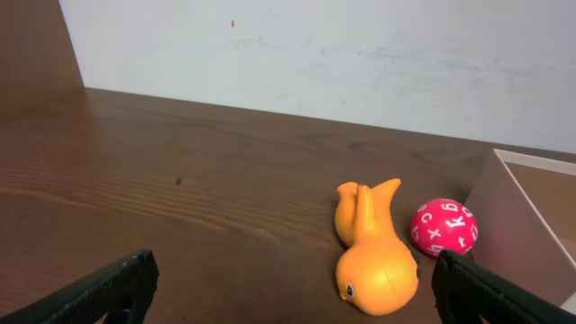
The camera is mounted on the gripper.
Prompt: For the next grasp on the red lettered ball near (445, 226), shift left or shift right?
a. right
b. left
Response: a

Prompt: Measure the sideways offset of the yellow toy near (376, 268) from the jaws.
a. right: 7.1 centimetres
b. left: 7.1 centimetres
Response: a

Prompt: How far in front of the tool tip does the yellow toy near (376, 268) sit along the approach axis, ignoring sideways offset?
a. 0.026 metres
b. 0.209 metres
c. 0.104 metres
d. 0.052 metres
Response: c

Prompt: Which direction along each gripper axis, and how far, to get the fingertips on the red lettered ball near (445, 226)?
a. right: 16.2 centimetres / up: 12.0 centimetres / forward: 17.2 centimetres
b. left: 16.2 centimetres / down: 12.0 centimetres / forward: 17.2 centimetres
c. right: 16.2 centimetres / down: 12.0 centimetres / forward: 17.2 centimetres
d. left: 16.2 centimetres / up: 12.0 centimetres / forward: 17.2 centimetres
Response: c

